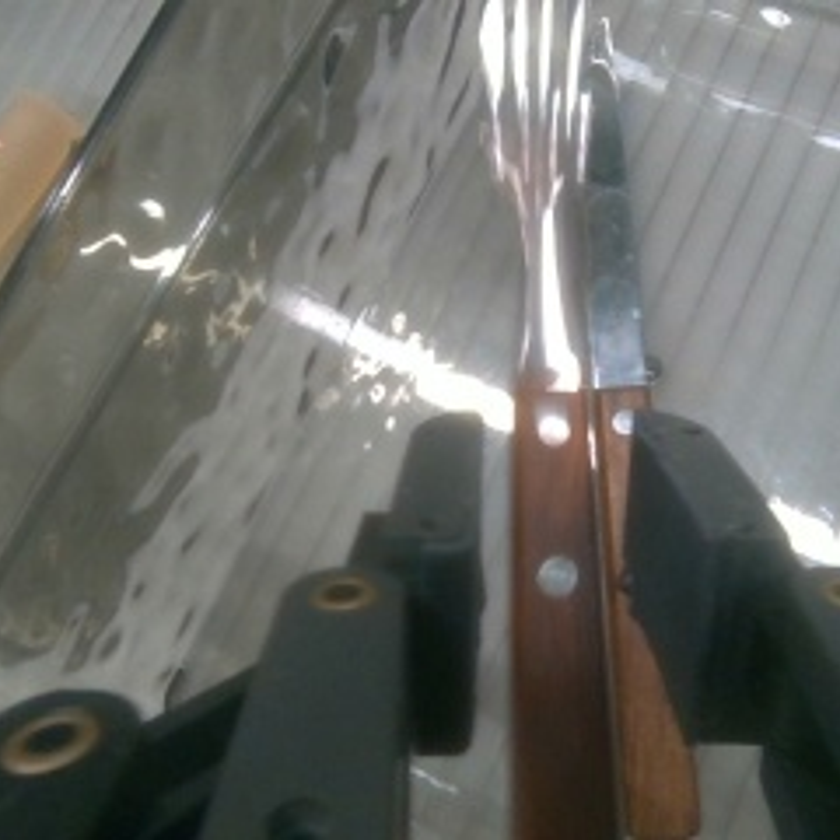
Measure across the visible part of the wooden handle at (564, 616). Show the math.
True size: about 1.4 cm
Edge pixels: (512, 616), (600, 616)
Apparent size = 600 - 512 = 88 px
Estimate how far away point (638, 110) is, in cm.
20.9
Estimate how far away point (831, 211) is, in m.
0.197
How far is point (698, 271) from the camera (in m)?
0.196
